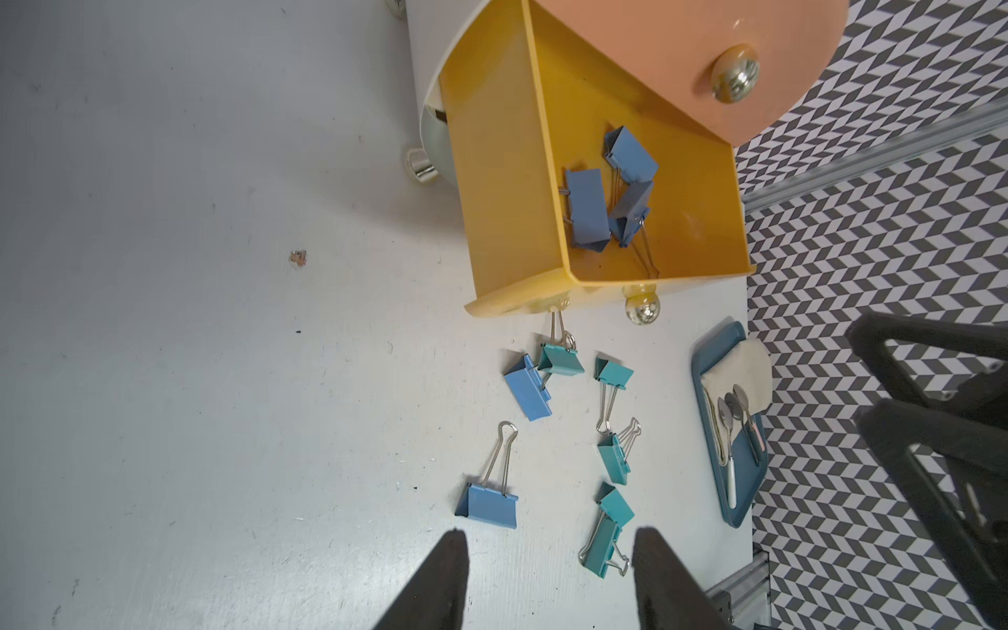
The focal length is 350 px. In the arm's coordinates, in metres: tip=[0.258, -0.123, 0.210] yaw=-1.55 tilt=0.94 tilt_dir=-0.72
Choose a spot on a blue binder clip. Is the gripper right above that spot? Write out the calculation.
Blue binder clip: pixel (523, 379)
Going straight down, the gripper lands at: (339, 455)
Error right in the picture ~ 0.143 m
Error up in the picture ~ 0.051 m
Picture right, in the arm's axes = (cos(yaw), sin(yaw)) = (cos(-1.55), sin(-1.55)) = (0.021, -1.000)
Picture up, in the arm's axes = (-sin(yaw), cos(yaw)) = (1.000, 0.021)
Move = error right * picture right + error up * picture up = 0.143 * (0.021, -1.000) + 0.051 * (1.000, 0.021) = (0.054, -0.142) m
New position = tip + move = (0.258, -0.123) + (0.054, -0.142) = (0.312, -0.265) m
Length of the move = sqrt(0.054**2 + (-0.142)**2) = 0.152 m
Lined up (within 0.02 m)? 0.152 >= 0.02, so no
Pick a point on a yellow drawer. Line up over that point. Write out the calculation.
Yellow drawer: pixel (533, 93)
Going straight down, the gripper lands at: (339, 455)
Error right in the picture ~ 0.016 m
Error up in the picture ~ 0.148 m
Picture right, in the arm's axes = (cos(yaw), sin(yaw)) = (cos(-1.55), sin(-1.55)) = (0.021, -1.000)
Picture up, in the arm's axes = (-sin(yaw), cos(yaw)) = (1.000, 0.021)
Move = error right * picture right + error up * picture up = 0.016 * (0.021, -1.000) + 0.148 * (1.000, 0.021) = (0.148, -0.013) m
New position = tip + move = (0.258, -0.123) + (0.148, -0.013) = (0.406, -0.136) m
Length of the move = sqrt(0.148**2 + (-0.013)**2) = 0.149 m
Lined up already (within 0.02 m)? 0.149 >= 0.02, so no
